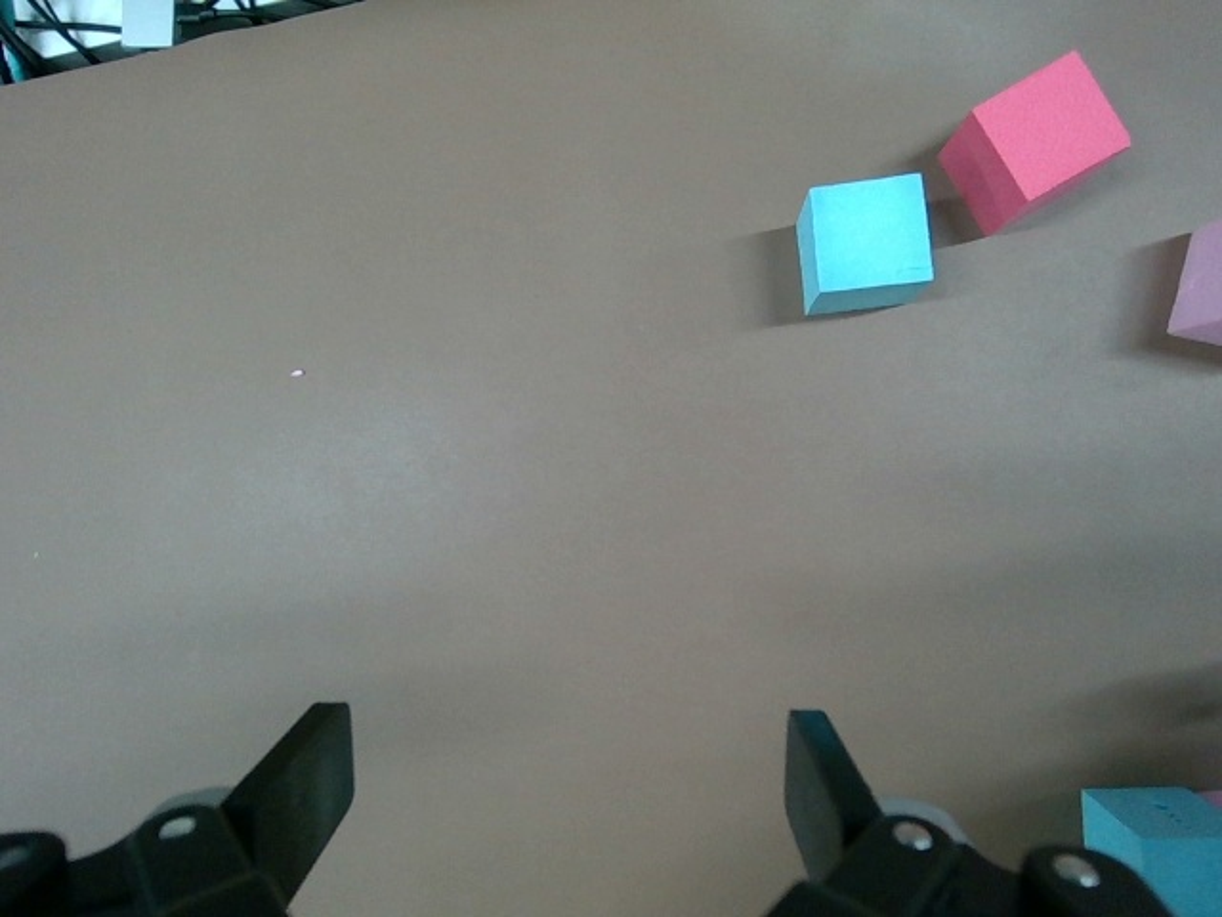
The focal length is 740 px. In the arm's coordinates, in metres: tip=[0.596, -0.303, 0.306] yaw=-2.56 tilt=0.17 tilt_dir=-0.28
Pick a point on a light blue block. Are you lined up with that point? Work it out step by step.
Light blue block: pixel (1159, 830)
Spot straight below the gripper: (655, 581)
Gap right in the image ≈ 0.270 m
Gap up in the image ≈ -0.128 m
Image right, in the arm's axes = (cos(yaw), sin(yaw)) = (cos(-2.56), sin(-2.56)) = (-0.836, -0.549)
Image up, in the arm's axes = (-sin(yaw), cos(yaw)) = (0.549, -0.836)
Move = gap right × image right + gap up × image up = 0.270 × (-0.836, -0.549) + (-0.128) × (0.549, -0.836) = (-0.296, -0.041) m
Target = tip + move = (0.596, -0.303) + (-0.296, -0.041) = (0.300, -0.344) m
Distance to move = √((-0.296)² + (-0.041)²) = 0.299 m
Lined up (within 0.02 m)? 0.299 ≥ 0.02, so no
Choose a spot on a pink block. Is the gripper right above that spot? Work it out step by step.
Pink block: pixel (1045, 132)
Spot straight below the gripper: (655, 581)
Gap right in the image ≈ 0.217 m
Gap up in the image ≈ 0.245 m
Image right, in the arm's axes = (cos(yaw), sin(yaw)) = (cos(-2.56), sin(-2.56)) = (-0.836, -0.549)
Image up, in the arm's axes = (-sin(yaw), cos(yaw)) = (0.549, -0.836)
Move = gap right × image right + gap up × image up = 0.217 × (-0.836, -0.549) + 0.245 × (0.549, -0.836) = (-0.047, -0.324) m
Target = tip + move = (0.596, -0.303) + (-0.047, -0.324) = (0.549, -0.627) m
Distance to move = √((-0.047)² + (-0.324)²) = 0.327 m
Lined up (within 0.02 m)? 0.327 ≥ 0.02, so no
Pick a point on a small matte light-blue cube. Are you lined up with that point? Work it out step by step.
Small matte light-blue cube: pixel (863, 230)
Spot straight below the gripper: (655, 581)
Gap right in the image ≈ 0.122 m
Gap up in the image ≈ 0.198 m
Image right, in the arm's axes = (cos(yaw), sin(yaw)) = (cos(-2.56), sin(-2.56)) = (-0.836, -0.549)
Image up, in the arm's axes = (-sin(yaw), cos(yaw)) = (0.549, -0.836)
Move = gap right × image right + gap up × image up = 0.122 × (-0.836, -0.549) + 0.198 × (0.549, -0.836) = (0.007, -0.233) m
Target = tip + move = (0.596, -0.303) + (0.007, -0.233) = (0.603, -0.536) m
Distance to move = √(0.007² + (-0.233)²) = 0.233 m
Lined up (within 0.02 m)? 0.233 ≥ 0.02, so no
